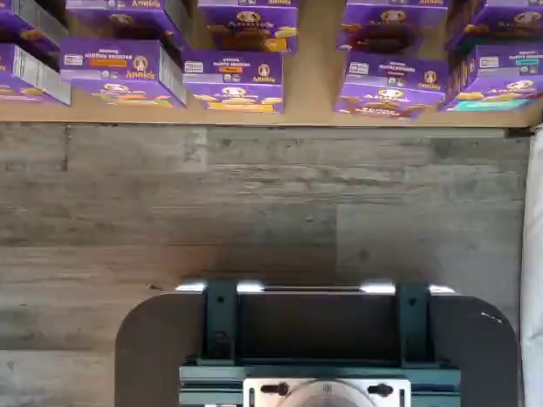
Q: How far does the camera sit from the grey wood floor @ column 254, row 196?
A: 100.0 cm
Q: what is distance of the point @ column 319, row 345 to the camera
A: 66.0 cm
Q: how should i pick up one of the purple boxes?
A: grip it gently by its sides so the cardboard doesn't get crushed.
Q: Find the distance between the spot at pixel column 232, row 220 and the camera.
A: 100.1 cm
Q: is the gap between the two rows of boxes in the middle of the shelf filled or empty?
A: empty
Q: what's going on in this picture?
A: a downward view of purple annie's boxes lined up on a tan surface above a grey wood-look floor, with a dark piece of equipment at the bottom.
